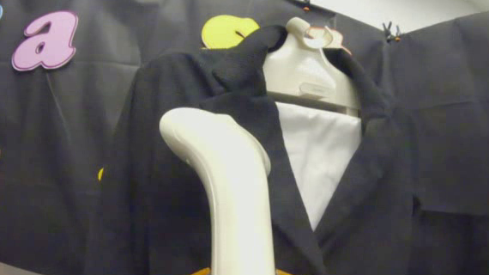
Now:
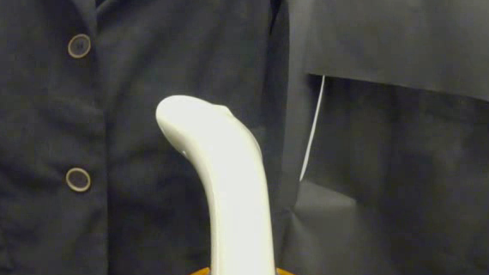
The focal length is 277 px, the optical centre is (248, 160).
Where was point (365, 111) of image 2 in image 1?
[444, 232]
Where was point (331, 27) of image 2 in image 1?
[416, 158]
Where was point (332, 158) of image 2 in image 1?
[415, 273]
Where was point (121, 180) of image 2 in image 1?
out of view
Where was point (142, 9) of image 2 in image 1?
[351, 244]
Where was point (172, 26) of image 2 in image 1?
[370, 254]
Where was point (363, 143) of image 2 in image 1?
[442, 259]
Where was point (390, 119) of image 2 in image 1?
[465, 237]
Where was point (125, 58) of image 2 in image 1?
out of view
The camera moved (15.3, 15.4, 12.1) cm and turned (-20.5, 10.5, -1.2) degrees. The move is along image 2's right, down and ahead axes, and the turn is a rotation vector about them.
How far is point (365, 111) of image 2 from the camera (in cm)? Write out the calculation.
In image 1: (444, 232)
Lens distortion: too large to triangulate
Estimated depth ≈ 71.3 cm
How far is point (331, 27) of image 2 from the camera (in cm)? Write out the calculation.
In image 1: (416, 158)
Lens distortion: too large to triangulate
Estimated depth ≈ 67.3 cm
